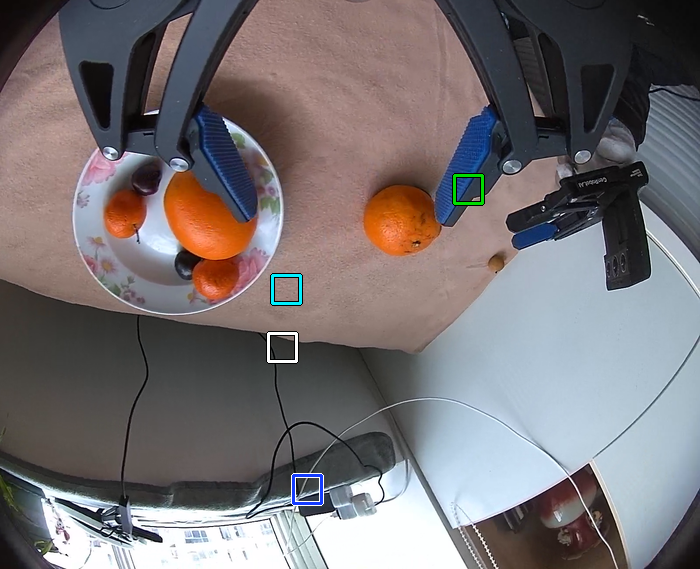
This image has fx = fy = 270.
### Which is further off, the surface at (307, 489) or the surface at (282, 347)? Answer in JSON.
{"answer": "surface at (282, 347)"}

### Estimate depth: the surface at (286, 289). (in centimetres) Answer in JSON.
{"answer_cm": 29.8}

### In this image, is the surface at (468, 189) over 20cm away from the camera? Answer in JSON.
{"answer": false}

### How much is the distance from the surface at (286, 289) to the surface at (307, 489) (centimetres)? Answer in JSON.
{"answer_cm": 30.8}

